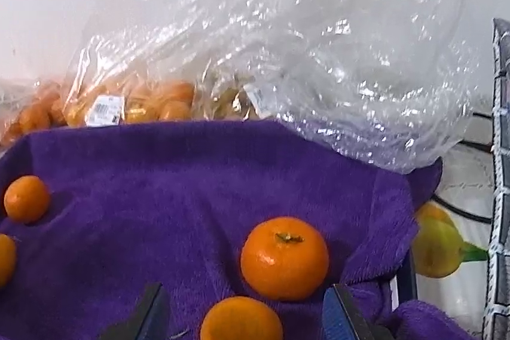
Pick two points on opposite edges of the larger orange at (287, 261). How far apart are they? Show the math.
True span ~ 4.2 cm
Edge pixels: (245, 241), (325, 279)
Span in the image = sqrt((325 - 245)**2 + (279 - 241)**2) = 89 px
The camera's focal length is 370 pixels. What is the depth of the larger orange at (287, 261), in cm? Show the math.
Depth = focal length * true span / span in the image = 370 * 4.2 / 89 = 17.5 cm
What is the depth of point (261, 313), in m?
0.143
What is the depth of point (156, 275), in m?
0.205
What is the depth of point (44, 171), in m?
0.306
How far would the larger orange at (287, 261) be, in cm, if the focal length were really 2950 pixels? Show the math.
Depth = focal length * true span / span in the image = 2950 * 4.2 / 89 = 139.2 cm
